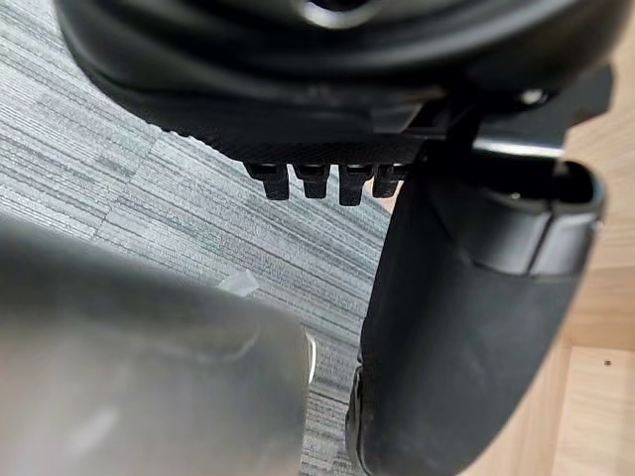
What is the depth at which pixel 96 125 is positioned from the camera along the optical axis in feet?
1.382

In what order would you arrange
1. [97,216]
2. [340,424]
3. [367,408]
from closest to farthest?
[367,408] < [97,216] < [340,424]

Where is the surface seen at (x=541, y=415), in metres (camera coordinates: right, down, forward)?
(0.408, 0.317, 0.574)

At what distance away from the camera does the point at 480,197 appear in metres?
0.041

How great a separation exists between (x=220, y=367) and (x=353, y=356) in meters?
0.473

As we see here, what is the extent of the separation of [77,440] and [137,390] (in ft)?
0.051

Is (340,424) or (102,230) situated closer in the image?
(102,230)

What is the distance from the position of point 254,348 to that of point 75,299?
0.054m

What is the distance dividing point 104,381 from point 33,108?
0.516 meters

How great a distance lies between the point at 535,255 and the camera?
41 mm

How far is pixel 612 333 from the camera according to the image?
49.7 centimetres

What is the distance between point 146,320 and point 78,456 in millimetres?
36

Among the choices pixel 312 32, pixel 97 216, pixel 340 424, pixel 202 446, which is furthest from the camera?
pixel 340 424

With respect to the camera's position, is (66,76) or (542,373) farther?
(542,373)

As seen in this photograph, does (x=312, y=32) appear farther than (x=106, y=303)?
No

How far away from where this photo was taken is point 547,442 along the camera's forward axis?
0.569 metres

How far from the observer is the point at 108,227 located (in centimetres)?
41.2

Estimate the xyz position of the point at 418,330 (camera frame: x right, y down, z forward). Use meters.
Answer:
(0.015, 0.014, 0.051)

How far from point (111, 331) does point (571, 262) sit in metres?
0.107

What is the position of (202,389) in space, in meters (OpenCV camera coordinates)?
(-0.039, 0.042, 0.090)

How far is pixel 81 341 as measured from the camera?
3.09 inches

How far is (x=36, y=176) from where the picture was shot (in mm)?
385

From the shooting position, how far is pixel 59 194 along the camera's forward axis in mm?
393
